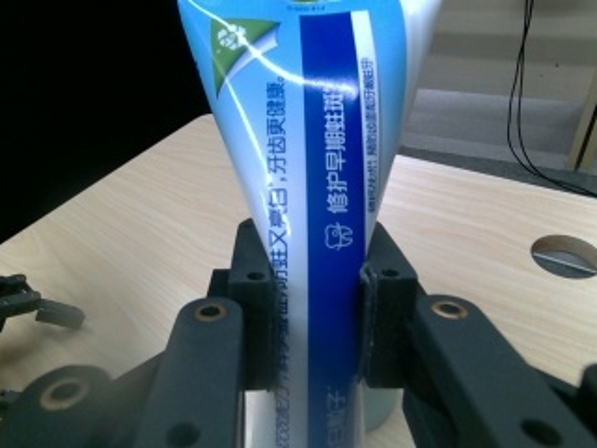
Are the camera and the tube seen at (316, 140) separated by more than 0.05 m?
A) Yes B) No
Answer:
A
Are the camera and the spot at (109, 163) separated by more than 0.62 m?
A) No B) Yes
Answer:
B
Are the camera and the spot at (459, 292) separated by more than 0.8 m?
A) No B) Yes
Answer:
A
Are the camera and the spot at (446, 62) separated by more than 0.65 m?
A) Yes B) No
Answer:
A
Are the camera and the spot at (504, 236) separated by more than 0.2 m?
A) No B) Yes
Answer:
B
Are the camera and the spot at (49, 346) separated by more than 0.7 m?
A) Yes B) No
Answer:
B
